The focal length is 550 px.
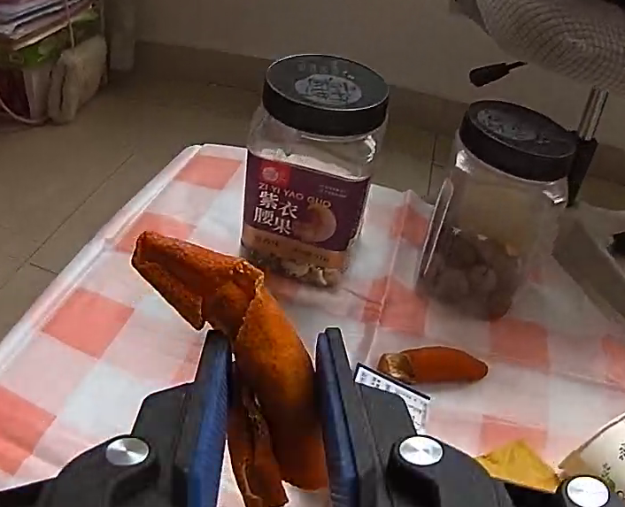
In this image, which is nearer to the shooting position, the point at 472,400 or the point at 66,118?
the point at 472,400

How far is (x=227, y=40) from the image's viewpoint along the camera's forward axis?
1.27 m

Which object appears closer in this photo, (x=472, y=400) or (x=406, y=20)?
(x=472, y=400)

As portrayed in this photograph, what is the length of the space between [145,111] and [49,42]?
0.950ft

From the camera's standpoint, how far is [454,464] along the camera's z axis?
0.246ft

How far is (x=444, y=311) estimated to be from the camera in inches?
17.85

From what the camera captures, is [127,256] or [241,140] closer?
[127,256]

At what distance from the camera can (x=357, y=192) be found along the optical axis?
0.39 metres

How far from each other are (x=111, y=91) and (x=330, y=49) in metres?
0.56

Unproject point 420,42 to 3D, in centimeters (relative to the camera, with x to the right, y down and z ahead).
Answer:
(25.6, -48.6, 118.4)

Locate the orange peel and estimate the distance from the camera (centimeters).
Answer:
[258, 337], 10.8 centimeters

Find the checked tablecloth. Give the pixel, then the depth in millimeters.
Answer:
(73, 327), 390 millimeters

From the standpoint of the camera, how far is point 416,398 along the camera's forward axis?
381 mm

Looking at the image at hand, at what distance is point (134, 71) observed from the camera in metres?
1.33

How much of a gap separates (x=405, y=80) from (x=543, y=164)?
3.130 ft

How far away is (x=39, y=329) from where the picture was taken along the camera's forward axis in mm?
381

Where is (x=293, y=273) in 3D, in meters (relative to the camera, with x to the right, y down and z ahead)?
(-0.016, 0.017, 0.463)

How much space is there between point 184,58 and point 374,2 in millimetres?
506

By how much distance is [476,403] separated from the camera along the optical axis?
38.6cm
